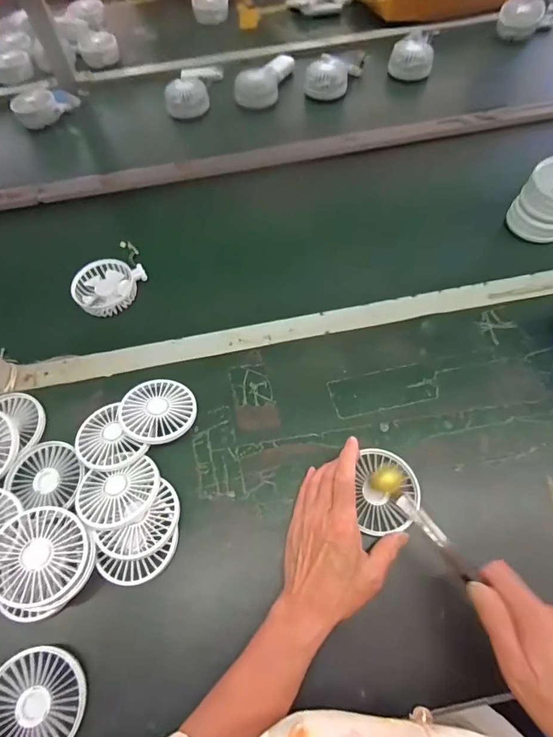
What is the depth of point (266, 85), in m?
0.809
